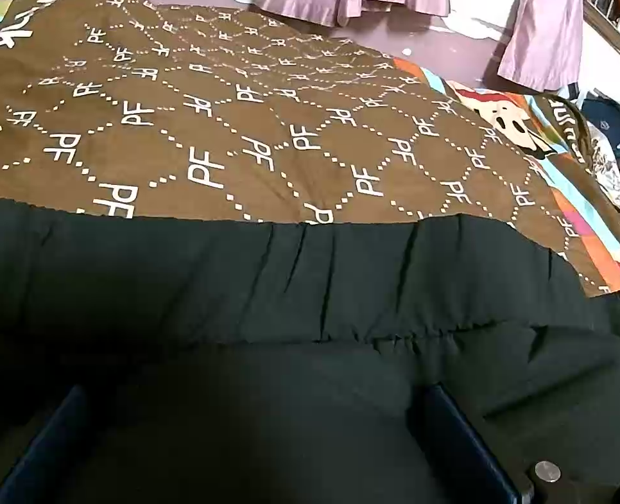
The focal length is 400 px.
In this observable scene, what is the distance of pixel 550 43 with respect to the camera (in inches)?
38.14

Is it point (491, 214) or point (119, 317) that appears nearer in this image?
point (119, 317)

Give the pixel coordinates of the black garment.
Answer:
(250,290)

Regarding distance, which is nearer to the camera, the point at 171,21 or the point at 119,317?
the point at 119,317

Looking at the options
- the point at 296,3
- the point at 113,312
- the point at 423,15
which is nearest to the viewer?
the point at 113,312

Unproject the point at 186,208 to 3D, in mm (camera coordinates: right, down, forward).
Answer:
(-78, -28, 243)

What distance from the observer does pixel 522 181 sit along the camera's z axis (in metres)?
0.43

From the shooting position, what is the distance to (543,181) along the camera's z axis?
0.45 m

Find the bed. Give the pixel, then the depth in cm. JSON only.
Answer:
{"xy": [224, 142], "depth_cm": 30.5}

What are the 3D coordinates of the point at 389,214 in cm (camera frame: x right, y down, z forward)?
(7.1, -3.4, 34.5)

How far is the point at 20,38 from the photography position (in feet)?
1.34

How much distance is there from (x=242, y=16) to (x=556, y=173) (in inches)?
31.47

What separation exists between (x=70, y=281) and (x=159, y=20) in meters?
0.61

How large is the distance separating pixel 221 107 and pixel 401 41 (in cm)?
87.1

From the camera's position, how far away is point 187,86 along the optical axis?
35.2 centimetres

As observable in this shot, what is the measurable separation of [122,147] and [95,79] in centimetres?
13.6

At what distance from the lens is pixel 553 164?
2.764 ft

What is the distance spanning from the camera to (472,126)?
472 millimetres

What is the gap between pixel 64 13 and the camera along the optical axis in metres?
0.46
